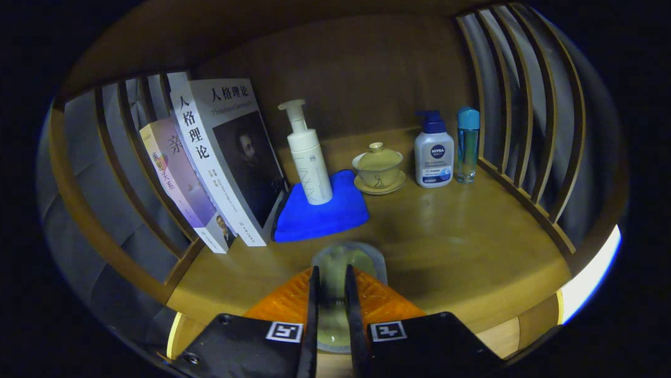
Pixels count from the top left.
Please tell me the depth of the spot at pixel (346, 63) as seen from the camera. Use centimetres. Around 28.2 centimeters.
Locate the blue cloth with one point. (318, 215)
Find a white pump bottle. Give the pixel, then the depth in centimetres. (307, 154), 27.2 centimeters
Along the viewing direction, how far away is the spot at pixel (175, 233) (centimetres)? The depth is 23.8 centimeters.
